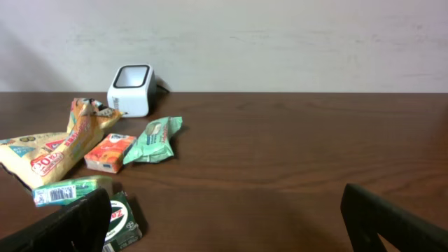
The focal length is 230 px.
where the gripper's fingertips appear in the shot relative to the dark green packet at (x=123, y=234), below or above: Above.
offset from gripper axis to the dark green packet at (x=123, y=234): 10.6 cm left / 13.7 cm down.
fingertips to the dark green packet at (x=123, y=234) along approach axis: 9.9 cm.
